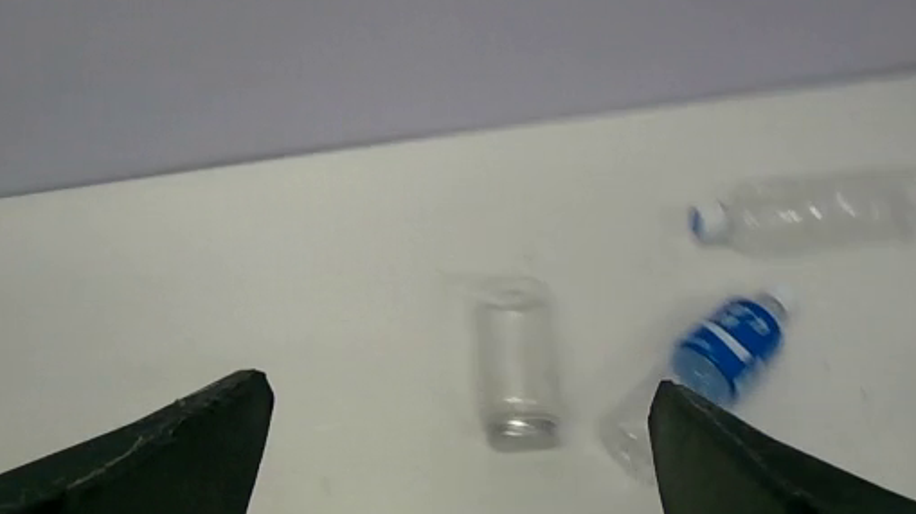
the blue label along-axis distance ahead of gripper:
9.8 inches
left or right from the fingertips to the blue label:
right
